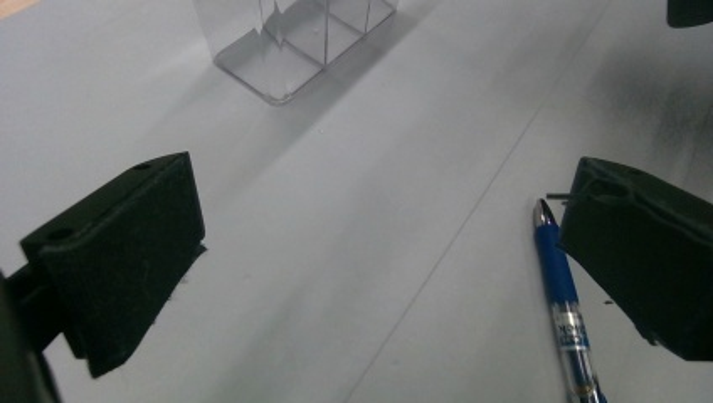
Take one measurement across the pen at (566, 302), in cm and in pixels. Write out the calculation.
True size ≈ 1.2 cm
Edges: (551, 307), (577, 299)
Size in the image = √((577 - 551)² + (307 - 299)²) = 27 px
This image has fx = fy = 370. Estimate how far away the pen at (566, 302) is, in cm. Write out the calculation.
Depth = focal length × true size / size in the image = 370 × 1.2 / 27 = 16.4 cm
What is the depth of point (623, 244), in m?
0.070
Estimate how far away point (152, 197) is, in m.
0.071
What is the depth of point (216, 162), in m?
0.194
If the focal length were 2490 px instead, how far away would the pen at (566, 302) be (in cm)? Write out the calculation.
Depth = focal length × true size / size in the image = 2490 × 1.2 / 27 = 110.7 cm
